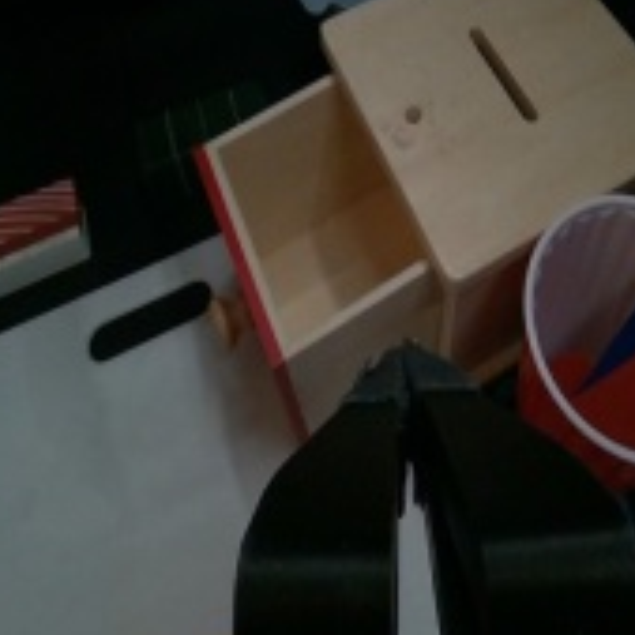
In terms of distance to the camera, which is greater: the point at x=501, y=445 or the white mat @ x=80, y=565? Answer in JSON.
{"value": "white mat @ x=80, y=565"}

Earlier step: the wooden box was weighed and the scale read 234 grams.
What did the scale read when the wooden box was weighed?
The scale read 234 grams.

Which one's nearer, the point at x=482, y=20 or the point at x=122, y=50? Answer in JSON.
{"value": "point at x=482, y=20"}

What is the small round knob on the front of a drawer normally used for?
Pulling the drawer open

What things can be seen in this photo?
There is a wooden box with an open drawer, a cup with a pale rim, a white board with a slot, a red and white striped object, and black gripper fingers.

What's the camera's distance to the point at x=189, y=355, in metres? Roughly is fine. Answer in JSON.
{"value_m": 0.38}

Of the point at x=163, y=610 and the point at x=216, y=9, which has the smaller depth? Answer in JSON.
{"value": "point at x=163, y=610"}

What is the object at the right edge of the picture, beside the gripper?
It is a red cup with a white rim.

